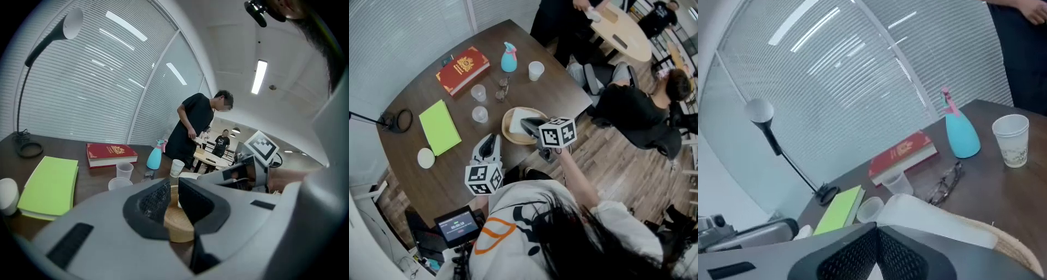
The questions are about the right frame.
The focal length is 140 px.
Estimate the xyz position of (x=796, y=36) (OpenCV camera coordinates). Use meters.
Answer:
(-0.480, -0.660, 0.719)

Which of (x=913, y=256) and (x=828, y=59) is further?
(x=828, y=59)

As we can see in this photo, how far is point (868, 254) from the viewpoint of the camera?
85mm

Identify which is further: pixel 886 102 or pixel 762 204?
pixel 762 204

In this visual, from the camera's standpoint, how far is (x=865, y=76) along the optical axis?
764 millimetres

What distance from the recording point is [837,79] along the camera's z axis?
30.98 inches

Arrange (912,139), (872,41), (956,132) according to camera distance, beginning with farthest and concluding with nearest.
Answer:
(872,41), (912,139), (956,132)

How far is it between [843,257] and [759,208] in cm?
208.2

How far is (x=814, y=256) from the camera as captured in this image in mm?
54

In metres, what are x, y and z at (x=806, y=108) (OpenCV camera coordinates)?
(-0.433, -0.217, 0.867)

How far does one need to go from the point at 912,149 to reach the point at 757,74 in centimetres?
117.8

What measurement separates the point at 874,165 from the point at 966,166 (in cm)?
34.7

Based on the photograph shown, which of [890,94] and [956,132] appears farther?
[890,94]

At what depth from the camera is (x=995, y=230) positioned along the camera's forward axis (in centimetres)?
9.5

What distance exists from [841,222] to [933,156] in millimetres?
374

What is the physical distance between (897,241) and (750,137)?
1.47 meters

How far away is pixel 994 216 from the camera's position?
16.4 centimetres

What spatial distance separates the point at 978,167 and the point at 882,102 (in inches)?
24.54

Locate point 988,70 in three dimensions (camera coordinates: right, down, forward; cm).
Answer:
(67.1, -42.8, 63.2)

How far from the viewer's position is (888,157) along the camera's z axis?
54.8 centimetres

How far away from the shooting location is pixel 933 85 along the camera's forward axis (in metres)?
0.72

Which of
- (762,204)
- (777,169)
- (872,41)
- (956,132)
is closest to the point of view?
(956,132)

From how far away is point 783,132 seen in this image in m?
0.95
